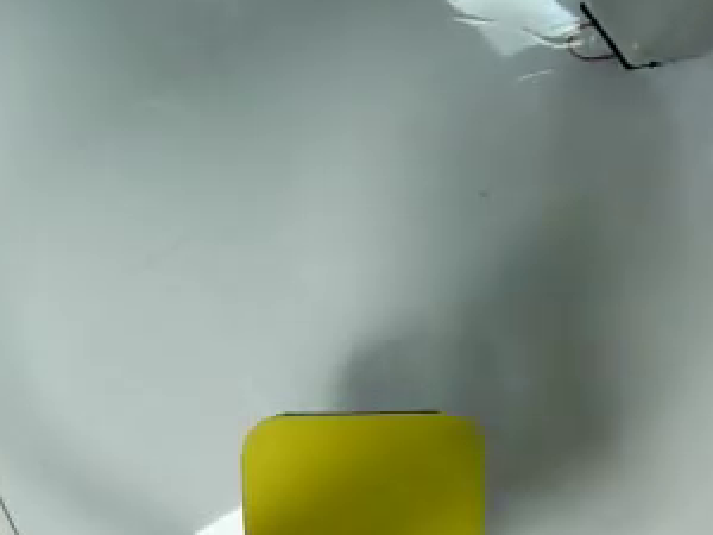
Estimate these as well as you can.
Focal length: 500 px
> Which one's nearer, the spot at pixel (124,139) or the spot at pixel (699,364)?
spot at pixel (699,364)
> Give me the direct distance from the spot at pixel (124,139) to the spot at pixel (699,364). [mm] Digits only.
253
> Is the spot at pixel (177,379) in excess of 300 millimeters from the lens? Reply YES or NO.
NO
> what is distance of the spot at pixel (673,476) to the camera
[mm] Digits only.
150
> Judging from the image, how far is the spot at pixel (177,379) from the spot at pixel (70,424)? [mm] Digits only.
52
